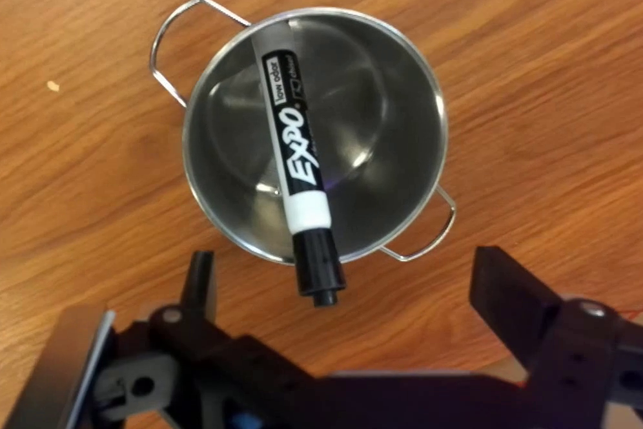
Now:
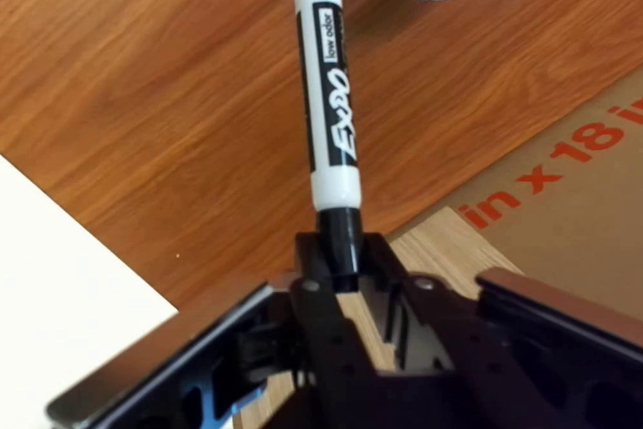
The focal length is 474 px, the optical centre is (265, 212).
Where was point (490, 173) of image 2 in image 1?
hidden
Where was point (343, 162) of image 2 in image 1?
moved
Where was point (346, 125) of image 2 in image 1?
moved
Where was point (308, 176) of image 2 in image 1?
hidden
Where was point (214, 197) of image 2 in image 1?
hidden
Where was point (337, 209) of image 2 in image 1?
moved
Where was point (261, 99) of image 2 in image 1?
[126, 294]
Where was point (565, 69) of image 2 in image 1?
hidden
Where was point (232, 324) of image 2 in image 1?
on the gripper
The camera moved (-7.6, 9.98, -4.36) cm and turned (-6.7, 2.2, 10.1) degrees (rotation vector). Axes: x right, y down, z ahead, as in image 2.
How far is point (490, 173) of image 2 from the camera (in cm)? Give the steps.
Match in image 1: hidden, so can't triangulate
Depth by eye ~ 34.8 cm
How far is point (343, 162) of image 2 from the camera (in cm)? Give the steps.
Match in image 1: it moved, so can't triangulate
Depth by eye ~ 14.9 cm
